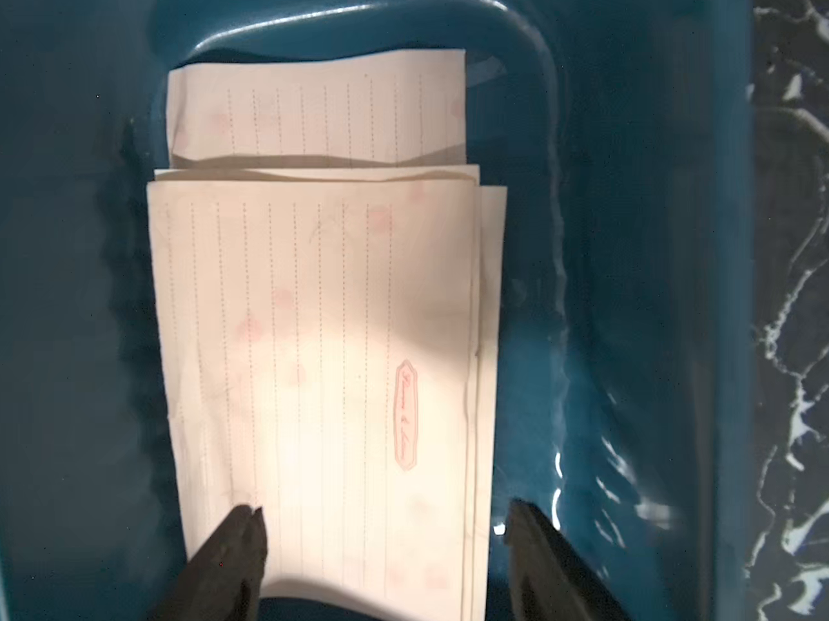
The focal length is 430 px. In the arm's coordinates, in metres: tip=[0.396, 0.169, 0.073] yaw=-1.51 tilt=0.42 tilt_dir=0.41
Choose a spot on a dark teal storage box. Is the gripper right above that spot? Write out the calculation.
Dark teal storage box: at (587, 111)
Going straight down, the gripper lands at: (411, 437)
Gap right in the picture ≈ 0.049 m
Gap up in the picture ≈ 0.092 m
Picture right, in the arm's axes = (cos(yaw), sin(yaw)) = (cos(-1.51), sin(-1.51)) = (0.061, -0.998)
Picture up, in the arm's axes = (-sin(yaw), cos(yaw)) = (0.998, 0.061)
Move = gap right × picture right + gap up × picture up = 0.049 × (0.061, -0.998) + 0.092 × (0.998, 0.061) = (0.095, -0.043) m
New position = tip + move = (0.396, 0.169) + (0.095, -0.043) = (0.491, 0.126) m
Length of the move = √(0.095² + (-0.043)²) = 0.104 m
Lined up (within 0.02 m)? 0.104 ≥ 0.02, so no
